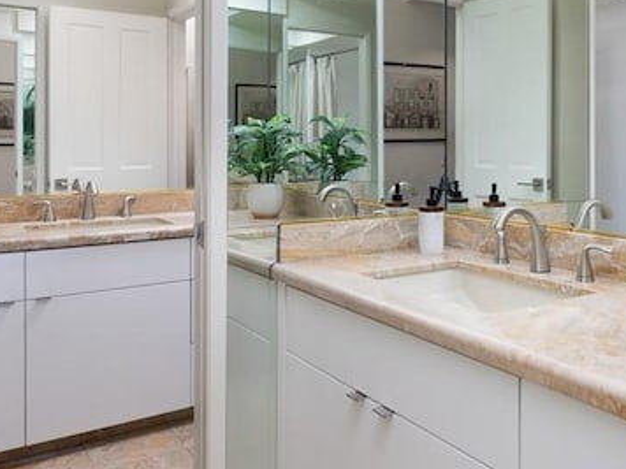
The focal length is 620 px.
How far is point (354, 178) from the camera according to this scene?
2.16m

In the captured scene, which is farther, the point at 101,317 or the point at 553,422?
the point at 101,317

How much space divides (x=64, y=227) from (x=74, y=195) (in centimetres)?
29

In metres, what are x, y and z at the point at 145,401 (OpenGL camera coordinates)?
(-0.70, -0.69, -2.71)

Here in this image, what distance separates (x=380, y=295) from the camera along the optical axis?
143cm

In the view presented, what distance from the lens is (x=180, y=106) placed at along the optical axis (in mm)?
3146

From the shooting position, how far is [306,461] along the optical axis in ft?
5.57

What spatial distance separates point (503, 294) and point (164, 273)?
1.52 metres

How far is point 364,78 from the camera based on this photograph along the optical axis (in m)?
2.13

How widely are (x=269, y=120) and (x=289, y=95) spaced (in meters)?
0.11

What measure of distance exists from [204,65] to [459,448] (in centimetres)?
113

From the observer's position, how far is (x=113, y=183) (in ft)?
10.1

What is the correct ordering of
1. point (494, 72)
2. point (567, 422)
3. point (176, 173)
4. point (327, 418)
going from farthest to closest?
1. point (176, 173)
2. point (494, 72)
3. point (327, 418)
4. point (567, 422)

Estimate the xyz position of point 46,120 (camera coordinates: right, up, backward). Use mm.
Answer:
(-1219, 530, -2877)

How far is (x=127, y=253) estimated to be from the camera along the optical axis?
2.59 metres

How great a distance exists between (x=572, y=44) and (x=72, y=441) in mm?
2396

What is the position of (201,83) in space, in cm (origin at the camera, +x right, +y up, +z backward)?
(-30, 41, -167)

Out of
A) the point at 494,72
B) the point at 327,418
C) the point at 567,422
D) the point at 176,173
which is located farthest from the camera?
the point at 176,173

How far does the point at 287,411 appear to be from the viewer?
5.86 feet

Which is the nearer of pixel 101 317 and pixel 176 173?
pixel 101 317

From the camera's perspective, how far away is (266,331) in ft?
6.08

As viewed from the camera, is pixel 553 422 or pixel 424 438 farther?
pixel 424 438

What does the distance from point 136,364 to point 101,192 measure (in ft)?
2.86
